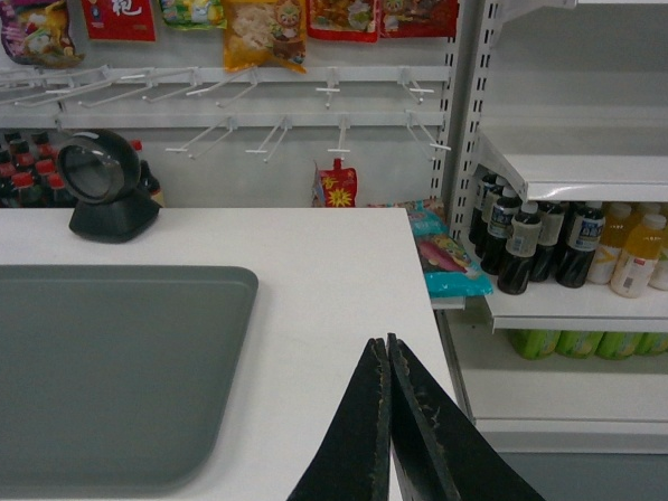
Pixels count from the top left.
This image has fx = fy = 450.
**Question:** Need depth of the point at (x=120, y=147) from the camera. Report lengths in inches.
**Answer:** 21.7 inches

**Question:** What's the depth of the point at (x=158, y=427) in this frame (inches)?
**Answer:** 13.4 inches

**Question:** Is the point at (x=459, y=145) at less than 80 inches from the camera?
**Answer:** Yep

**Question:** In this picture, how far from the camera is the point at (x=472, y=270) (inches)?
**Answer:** 35.2 inches

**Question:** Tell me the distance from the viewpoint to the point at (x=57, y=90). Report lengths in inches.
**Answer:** 39.1 inches

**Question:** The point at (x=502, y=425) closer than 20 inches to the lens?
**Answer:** Nope

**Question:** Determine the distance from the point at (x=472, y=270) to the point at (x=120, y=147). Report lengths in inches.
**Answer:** 25.9 inches

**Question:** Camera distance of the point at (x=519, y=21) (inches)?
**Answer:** 36.8 inches

